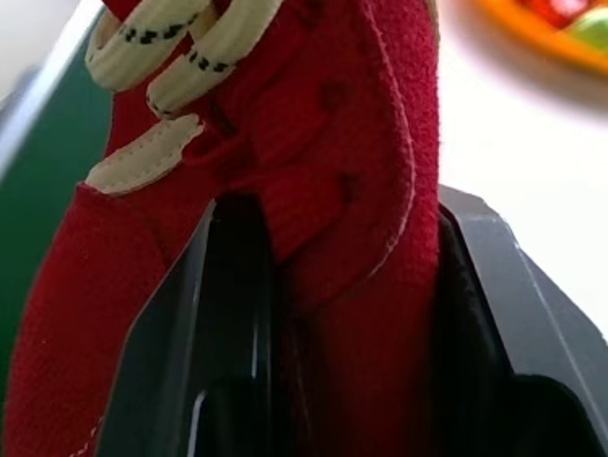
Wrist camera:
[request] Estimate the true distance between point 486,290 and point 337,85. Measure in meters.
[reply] 0.027 meters
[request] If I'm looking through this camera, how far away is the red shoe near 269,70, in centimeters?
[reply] 7.4 centimeters
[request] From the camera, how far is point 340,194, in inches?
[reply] 2.8 inches
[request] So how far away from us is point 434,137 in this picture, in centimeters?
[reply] 7.2 centimeters
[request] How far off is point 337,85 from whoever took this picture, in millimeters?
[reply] 70 millimeters
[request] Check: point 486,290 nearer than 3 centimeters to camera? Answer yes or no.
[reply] no
